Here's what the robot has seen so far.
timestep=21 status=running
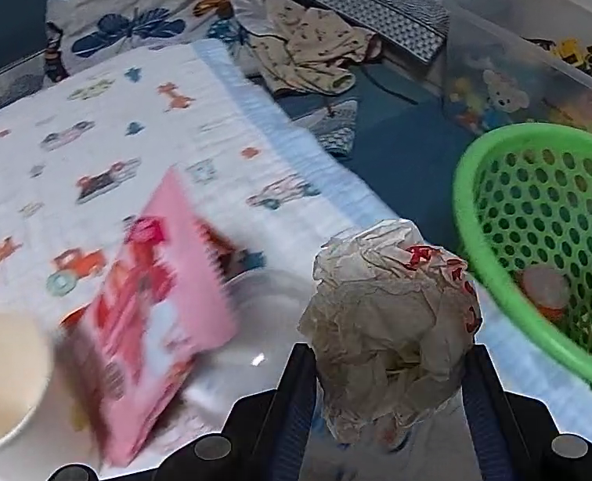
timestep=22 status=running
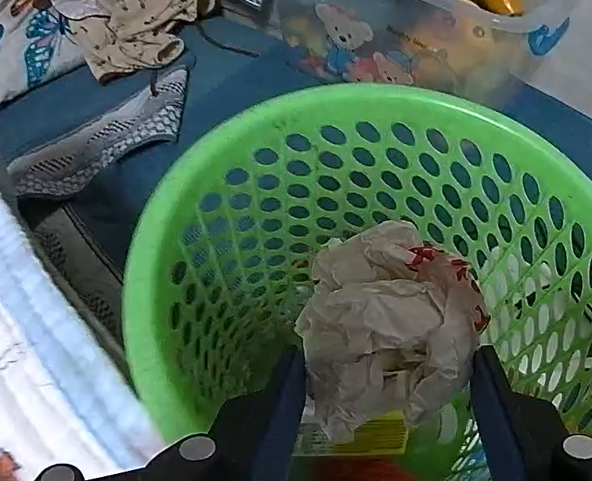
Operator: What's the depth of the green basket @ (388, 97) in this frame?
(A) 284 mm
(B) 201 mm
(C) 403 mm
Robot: A
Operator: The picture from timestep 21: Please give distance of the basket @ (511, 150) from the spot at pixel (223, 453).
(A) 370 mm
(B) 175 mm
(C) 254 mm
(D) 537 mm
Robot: A
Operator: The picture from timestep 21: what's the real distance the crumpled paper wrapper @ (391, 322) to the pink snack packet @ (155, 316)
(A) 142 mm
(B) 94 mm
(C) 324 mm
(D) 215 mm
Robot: B
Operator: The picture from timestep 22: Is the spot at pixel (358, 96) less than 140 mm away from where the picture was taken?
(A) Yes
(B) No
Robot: B
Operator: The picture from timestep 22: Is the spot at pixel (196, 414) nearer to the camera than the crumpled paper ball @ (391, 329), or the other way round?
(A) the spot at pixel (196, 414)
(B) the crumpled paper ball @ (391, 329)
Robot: B
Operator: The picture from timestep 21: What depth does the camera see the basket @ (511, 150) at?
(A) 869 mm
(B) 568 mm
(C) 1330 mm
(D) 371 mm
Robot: D
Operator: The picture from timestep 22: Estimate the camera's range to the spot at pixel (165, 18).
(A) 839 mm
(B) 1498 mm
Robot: A
